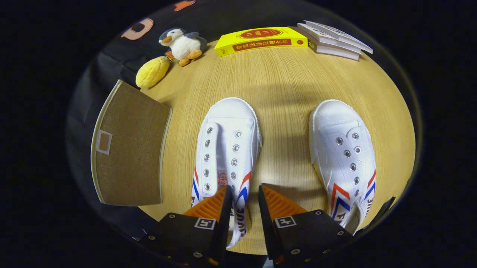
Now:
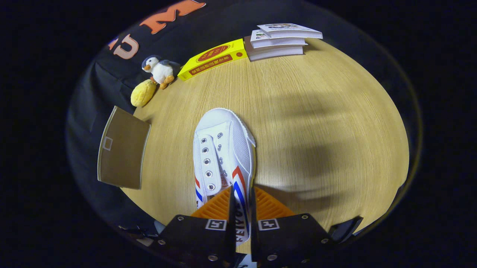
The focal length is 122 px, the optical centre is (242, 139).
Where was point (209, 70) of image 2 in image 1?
[261, 49]
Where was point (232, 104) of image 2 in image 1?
[324, 97]
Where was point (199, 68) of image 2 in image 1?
[248, 45]
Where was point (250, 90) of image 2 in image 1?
[336, 86]
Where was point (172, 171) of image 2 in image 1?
hidden
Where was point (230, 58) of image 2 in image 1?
[289, 43]
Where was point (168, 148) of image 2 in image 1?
hidden
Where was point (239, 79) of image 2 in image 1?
[315, 69]
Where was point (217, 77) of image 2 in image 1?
[283, 59]
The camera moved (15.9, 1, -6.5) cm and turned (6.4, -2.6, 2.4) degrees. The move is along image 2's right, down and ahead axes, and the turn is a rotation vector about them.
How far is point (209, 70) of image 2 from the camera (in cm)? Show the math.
Same point in image 1: (261, 49)
Lens distortion: too large to triangulate
Depth ≈ 32.9 cm
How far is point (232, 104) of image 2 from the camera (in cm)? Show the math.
Same point in image 1: (324, 97)
Lens distortion: too large to triangulate
Depth ≈ 22.6 cm
